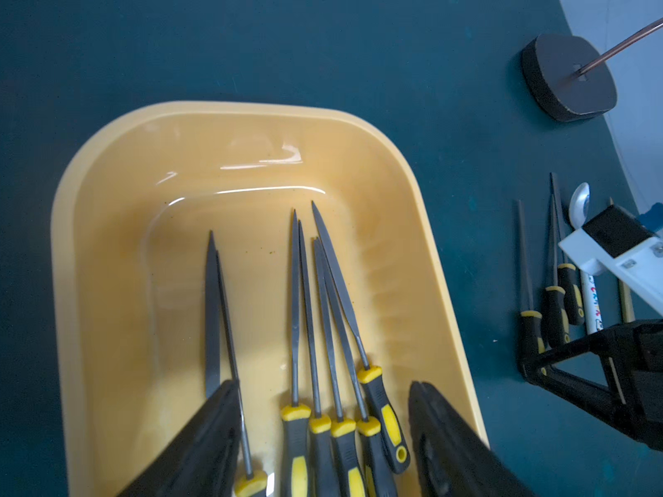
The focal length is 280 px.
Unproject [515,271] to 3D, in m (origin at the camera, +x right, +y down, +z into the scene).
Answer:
(0.185, 0.021, 0.283)

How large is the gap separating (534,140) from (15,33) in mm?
476

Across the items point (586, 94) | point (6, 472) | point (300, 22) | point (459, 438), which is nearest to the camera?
point (459, 438)

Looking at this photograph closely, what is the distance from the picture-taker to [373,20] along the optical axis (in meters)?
0.275

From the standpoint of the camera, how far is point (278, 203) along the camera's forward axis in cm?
19.1

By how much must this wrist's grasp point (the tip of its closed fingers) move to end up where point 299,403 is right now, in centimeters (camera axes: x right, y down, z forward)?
(-1.9, 3.9, 7.3)

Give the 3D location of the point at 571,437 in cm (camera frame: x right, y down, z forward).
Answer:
(22.5, 16.6, 26.7)

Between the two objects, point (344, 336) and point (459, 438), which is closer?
point (459, 438)

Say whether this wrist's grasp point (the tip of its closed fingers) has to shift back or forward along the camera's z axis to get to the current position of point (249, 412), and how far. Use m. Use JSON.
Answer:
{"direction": "forward", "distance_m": 0.062}

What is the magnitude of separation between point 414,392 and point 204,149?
141 millimetres

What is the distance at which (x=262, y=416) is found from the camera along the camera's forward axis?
0.161 metres

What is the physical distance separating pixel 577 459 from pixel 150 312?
376mm

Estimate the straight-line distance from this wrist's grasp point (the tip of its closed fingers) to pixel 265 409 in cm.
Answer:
8.6

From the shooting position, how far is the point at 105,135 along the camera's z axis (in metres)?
0.103

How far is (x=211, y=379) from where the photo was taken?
15.4 centimetres

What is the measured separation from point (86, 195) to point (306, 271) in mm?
118

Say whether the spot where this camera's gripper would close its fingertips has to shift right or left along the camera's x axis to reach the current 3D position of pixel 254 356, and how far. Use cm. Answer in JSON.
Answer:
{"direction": "left", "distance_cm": 4.5}

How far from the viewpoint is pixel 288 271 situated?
185 millimetres

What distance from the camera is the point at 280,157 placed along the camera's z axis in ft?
0.562

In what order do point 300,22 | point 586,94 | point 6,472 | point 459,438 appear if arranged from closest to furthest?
1. point 459,438
2. point 6,472
3. point 300,22
4. point 586,94

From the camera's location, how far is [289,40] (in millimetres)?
228

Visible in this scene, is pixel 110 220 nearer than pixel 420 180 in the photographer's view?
Yes

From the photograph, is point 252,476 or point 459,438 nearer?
point 459,438

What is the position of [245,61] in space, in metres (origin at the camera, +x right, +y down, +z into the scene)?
(-0.065, -0.133, 0.207)

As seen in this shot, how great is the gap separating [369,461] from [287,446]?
5.3 centimetres

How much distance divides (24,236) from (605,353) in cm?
35.0

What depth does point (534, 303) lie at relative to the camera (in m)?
0.284
